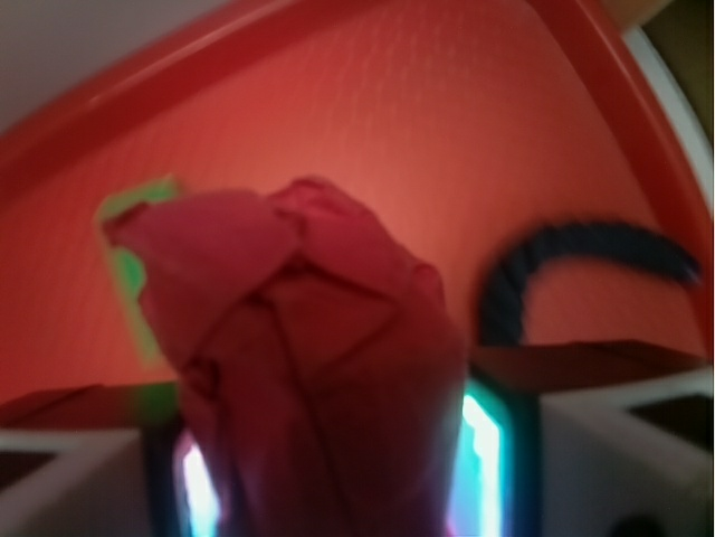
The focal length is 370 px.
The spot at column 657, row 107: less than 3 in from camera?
No

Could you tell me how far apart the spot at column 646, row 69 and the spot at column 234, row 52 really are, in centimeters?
Approximately 18.9 cm.

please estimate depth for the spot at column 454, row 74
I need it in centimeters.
About 14.7 cm.

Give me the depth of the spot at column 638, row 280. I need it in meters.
The depth is 0.150 m.

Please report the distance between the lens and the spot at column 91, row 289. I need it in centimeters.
The camera is 14.1 cm from the spot at column 91, row 289.

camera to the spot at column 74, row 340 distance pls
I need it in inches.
It's 5.5 in away.

